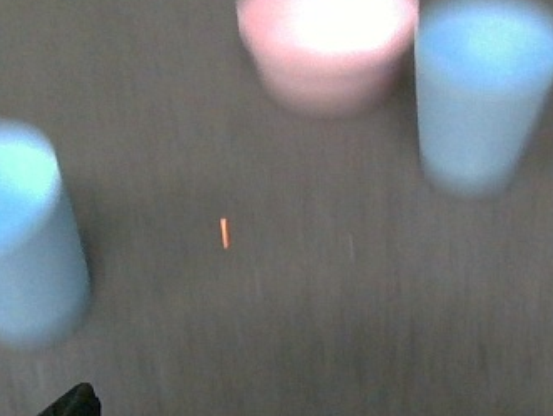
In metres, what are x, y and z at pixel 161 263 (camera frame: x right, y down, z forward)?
(-0.062, 0.030, 0.362)

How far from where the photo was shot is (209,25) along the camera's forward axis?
523mm

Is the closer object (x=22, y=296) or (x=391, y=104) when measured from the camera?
(x=22, y=296)

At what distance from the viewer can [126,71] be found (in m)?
0.489

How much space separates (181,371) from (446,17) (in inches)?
9.28

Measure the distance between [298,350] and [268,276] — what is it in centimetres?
4.8

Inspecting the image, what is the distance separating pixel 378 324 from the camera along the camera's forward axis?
0.325 metres

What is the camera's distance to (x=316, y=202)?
38.4 centimetres

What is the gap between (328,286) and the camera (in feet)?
1.126

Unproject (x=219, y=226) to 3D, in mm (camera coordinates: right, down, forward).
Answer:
(-31, 11, 377)

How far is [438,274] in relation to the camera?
0.343 m

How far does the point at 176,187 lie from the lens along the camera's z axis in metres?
0.401

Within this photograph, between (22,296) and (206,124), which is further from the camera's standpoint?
(206,124)

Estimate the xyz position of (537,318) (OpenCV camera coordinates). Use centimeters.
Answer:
(13.0, 5.5, 32.1)

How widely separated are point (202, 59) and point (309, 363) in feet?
0.867

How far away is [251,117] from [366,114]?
75 millimetres

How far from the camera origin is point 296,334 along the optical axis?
325 mm

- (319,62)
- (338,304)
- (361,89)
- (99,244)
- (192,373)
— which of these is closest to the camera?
(192,373)

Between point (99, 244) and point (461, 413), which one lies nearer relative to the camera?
point (461, 413)

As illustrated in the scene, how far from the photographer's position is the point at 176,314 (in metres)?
0.338

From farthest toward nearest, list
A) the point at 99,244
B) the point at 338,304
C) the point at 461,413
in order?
the point at 99,244 → the point at 338,304 → the point at 461,413

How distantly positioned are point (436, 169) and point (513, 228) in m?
0.056

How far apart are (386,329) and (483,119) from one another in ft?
0.389
